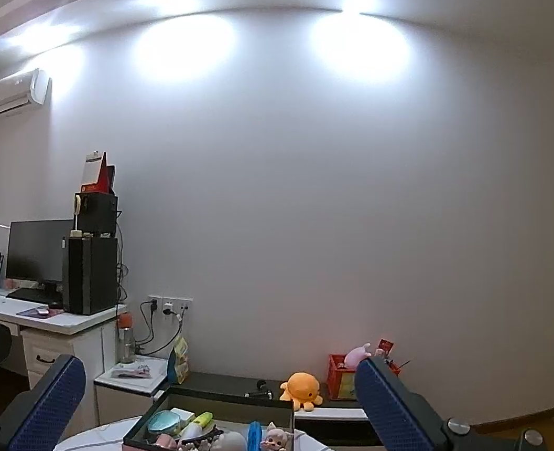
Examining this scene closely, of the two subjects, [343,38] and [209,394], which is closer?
[209,394]

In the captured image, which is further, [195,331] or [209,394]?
[195,331]

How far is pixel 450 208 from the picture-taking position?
1612 millimetres

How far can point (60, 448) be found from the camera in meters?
0.360

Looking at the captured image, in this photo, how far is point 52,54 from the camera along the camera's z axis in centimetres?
174.4

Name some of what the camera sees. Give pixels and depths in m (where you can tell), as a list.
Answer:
- red crate (344, 374): 1.329 m
- teal case (162, 420): 0.495 m
- orange plush (301, 390): 1.246 m
- small doll (275, 442): 0.437 m
- yellow marker (202, 419)
- white round toy (228, 443): 0.427 m

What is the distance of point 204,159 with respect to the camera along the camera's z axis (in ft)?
5.366

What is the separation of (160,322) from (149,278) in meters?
0.241

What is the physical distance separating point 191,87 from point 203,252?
94.0 cm

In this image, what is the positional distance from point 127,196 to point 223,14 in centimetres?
130.2

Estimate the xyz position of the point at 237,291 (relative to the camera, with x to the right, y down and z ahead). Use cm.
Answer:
(-19.5, 32.7, 157.2)

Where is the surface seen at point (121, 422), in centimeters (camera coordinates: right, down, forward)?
(-29.9, 39.3, 50.3)

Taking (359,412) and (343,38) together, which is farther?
(343,38)

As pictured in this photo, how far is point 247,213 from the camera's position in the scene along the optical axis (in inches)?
63.26

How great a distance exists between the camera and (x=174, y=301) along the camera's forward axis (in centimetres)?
156.6

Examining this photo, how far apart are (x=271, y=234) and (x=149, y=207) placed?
65.7 cm

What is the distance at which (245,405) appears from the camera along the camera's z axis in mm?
602

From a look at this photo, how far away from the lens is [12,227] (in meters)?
1.458
